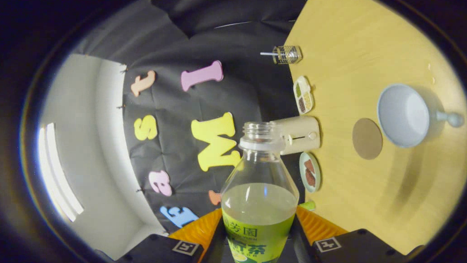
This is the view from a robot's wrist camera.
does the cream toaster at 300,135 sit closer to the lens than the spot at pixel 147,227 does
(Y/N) Y
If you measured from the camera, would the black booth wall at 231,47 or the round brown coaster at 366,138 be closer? The round brown coaster
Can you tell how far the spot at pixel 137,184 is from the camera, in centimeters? 93.4 centimeters
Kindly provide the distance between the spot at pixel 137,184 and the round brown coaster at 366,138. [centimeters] 139.5 centimeters
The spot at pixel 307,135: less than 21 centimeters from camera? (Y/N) N
